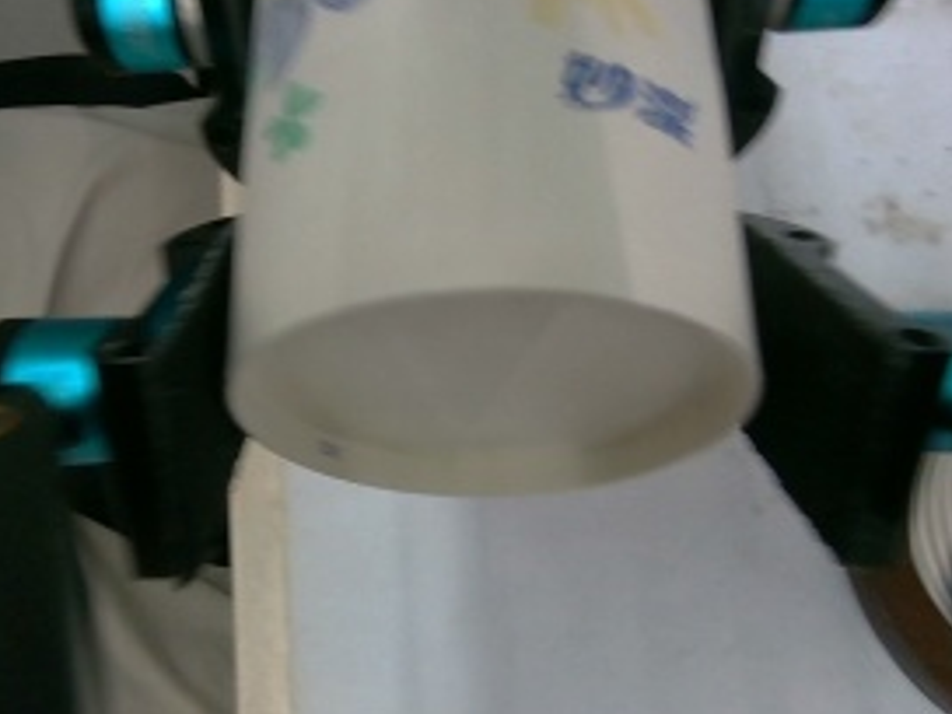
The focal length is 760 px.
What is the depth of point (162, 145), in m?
0.39
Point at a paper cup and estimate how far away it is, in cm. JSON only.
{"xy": [491, 313], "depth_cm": 6.2}
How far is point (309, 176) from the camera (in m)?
0.07
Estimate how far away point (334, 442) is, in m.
0.09
